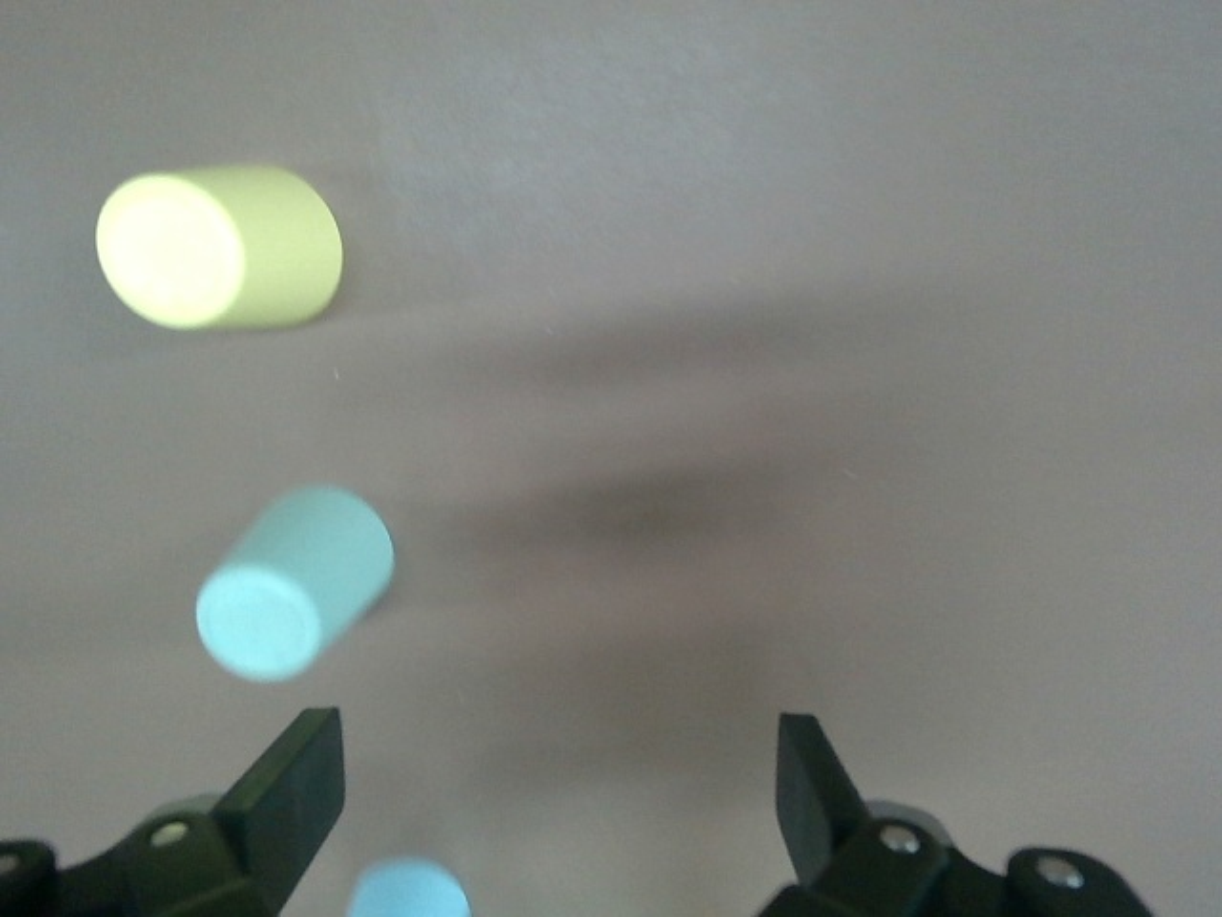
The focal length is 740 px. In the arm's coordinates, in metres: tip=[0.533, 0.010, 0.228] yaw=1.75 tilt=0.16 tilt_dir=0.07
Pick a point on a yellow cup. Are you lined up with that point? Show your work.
Yellow cup: at (226, 247)
Going straight down, the gripper lands at: (597, 455)
Offset right in the image ≈ -0.136 m
Offset up in the image ≈ 0.106 m
Image right, in the arm's axes = (cos(yaw), sin(yaw)) = (cos(1.75), sin(1.75)) = (-0.178, 0.984)
Image up, in the arm's axes = (-sin(yaw), cos(yaw)) = (-0.984, -0.178)
Move = offset right · image right + offset up · image up = -0.136 · (-0.178, 0.984) + 0.106 · (-0.984, -0.178) = (-0.080, -0.153) m
New position = tip + move = (0.533, 0.010) + (-0.080, -0.153) = (0.453, -0.143) m
Distance to move = √((-0.080)² + (-0.153)²) = 0.173 m
Lined up (within 0.02 m)? 0.173 ≥ 0.02, so no
